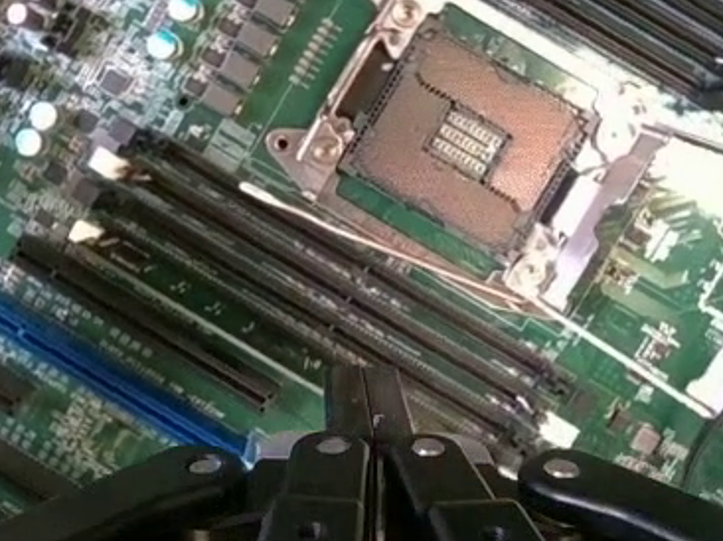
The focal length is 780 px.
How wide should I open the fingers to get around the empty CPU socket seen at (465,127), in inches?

Edge to edge, the empty CPU socket seen at (465,127) spans 2.3 inches.

